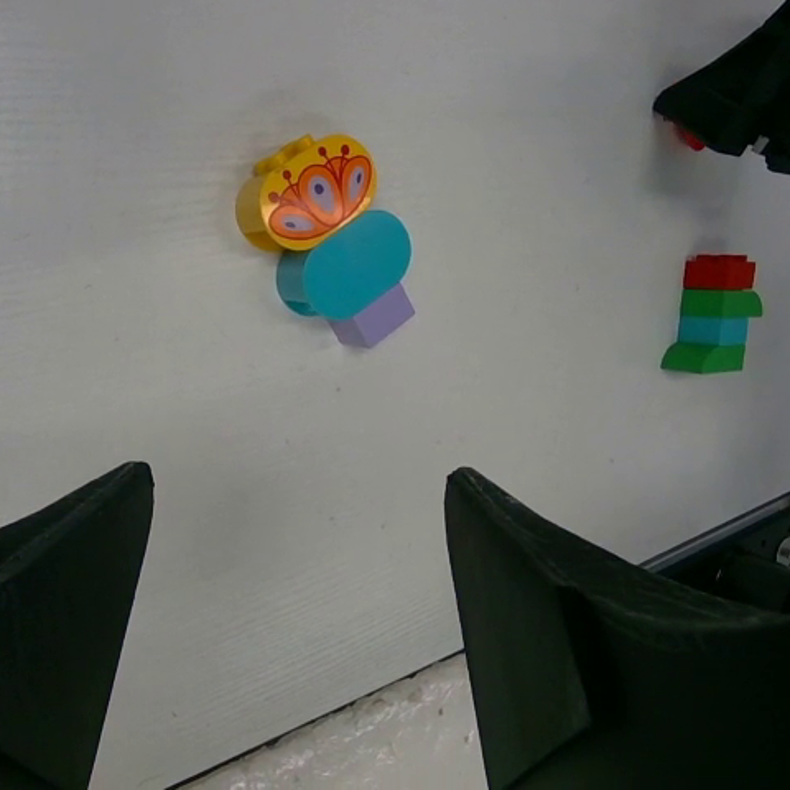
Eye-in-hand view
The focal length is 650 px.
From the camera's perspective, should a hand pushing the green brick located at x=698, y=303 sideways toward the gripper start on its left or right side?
Right.
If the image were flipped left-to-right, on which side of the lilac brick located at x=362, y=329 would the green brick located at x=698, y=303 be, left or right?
Left.
